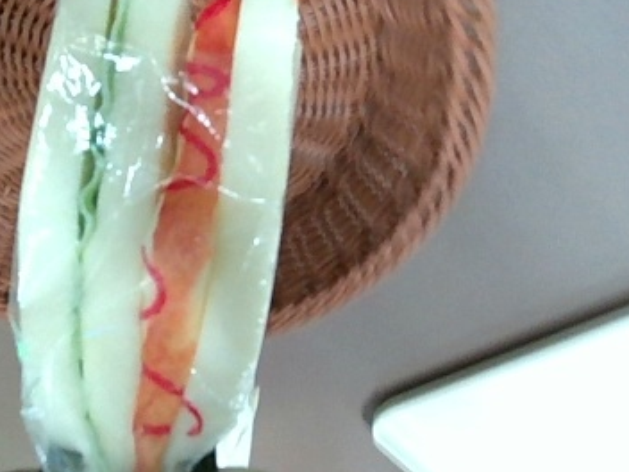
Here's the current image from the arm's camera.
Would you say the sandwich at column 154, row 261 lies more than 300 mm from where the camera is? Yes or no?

no

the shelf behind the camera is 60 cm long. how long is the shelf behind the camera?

the shelf is 60 cm long.

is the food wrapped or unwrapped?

it's wrapped in clear plastic.

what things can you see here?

a sandwich in clear plastic, a brown wicker basket and a flat white object on a grey surface.

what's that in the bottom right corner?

it's a flat white object with a rounded corner, maybe a tray or board.

